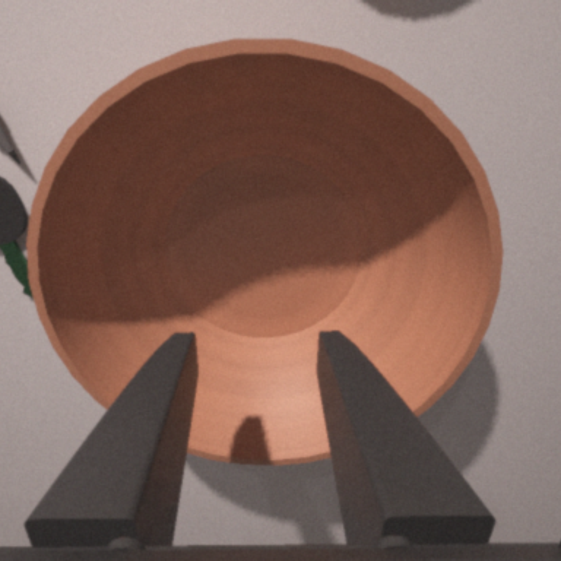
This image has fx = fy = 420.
- How far forward, along the gripper's axis, is the bowl located at column 265, row 237 from the tips of the jaws (inches)? Return JSON.
- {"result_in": 1.8}
- How far forward, along the gripper's axis, is the spot at column 523, row 460 from the tips of the jaws (inches)? Return JSON.
- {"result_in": 1.9}
- How far forward, along the gripper's axis, is the spot at column 249, row 13 from the tips of the jaws (inches)? Return JSON.
- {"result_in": 1.9}
